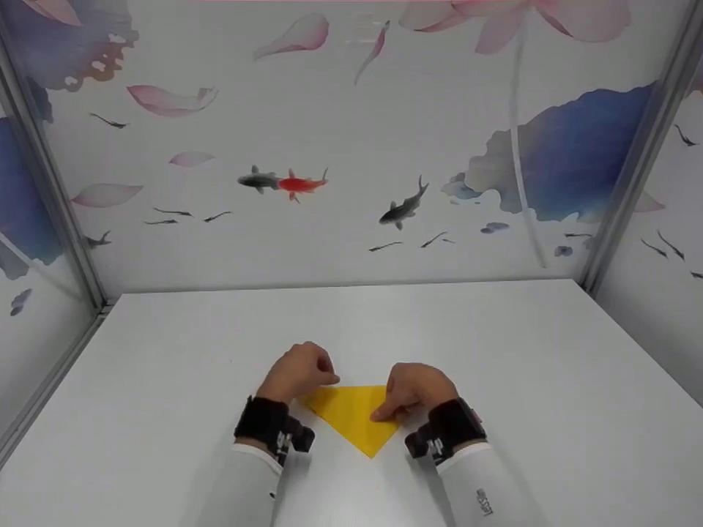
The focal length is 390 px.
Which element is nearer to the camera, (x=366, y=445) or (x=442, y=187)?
(x=366, y=445)

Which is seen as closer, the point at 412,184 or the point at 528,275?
the point at 412,184

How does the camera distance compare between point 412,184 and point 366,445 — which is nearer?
point 366,445

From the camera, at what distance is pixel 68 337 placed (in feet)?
2.73

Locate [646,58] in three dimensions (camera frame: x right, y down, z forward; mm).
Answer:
(548, -381, 751)

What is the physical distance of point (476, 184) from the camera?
0.87 meters

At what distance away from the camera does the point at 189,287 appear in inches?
36.96

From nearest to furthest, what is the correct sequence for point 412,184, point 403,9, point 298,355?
1. point 298,355
2. point 403,9
3. point 412,184

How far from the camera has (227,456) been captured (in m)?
0.56

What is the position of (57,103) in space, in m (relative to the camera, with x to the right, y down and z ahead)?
(-0.548, -0.298, 0.698)

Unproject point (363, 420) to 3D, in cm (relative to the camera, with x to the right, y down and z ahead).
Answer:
(2.0, 25.3, 63.2)

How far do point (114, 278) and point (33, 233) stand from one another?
0.20 metres

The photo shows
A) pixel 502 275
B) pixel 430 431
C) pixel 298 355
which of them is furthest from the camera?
pixel 502 275

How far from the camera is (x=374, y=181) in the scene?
2.763 feet

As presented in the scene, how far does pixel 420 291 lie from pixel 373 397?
14.14 inches

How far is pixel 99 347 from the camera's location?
0.75 metres

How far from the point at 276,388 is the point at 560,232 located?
76.5cm

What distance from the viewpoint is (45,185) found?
2.436 feet

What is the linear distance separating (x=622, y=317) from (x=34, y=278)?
4.068 feet

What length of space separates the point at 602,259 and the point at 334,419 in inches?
29.63

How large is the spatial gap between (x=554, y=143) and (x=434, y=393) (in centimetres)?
60.2

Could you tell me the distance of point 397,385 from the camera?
0.60 metres

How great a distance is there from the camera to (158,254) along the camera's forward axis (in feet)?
2.91
